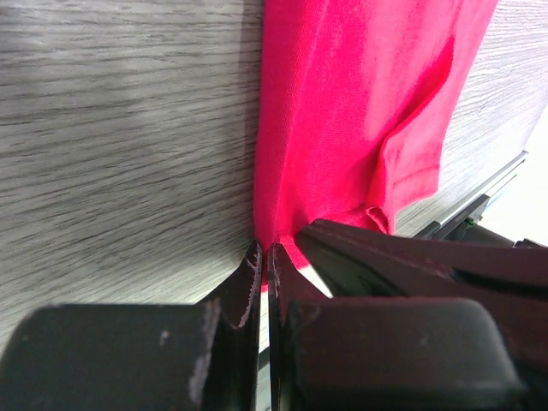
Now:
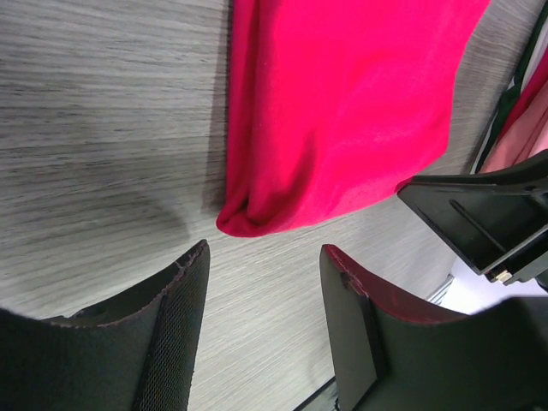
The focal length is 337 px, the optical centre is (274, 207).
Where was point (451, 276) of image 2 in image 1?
[525, 152]
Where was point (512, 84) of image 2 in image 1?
out of view
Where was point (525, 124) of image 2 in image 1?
out of view
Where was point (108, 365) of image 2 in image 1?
on the gripper
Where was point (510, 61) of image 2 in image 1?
out of view
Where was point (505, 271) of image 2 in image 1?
out of view
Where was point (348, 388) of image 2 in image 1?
on the gripper
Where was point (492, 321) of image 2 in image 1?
on the gripper
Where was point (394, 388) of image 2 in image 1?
on the gripper
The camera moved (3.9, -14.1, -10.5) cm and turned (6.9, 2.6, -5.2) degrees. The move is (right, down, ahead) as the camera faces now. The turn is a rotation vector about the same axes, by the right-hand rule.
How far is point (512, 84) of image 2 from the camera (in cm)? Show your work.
Match in image 1: out of view, so can't triangulate
Depth ≈ 38.0 cm
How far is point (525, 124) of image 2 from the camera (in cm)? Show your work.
Match in image 1: out of view, so can't triangulate
Depth ≈ 36.2 cm
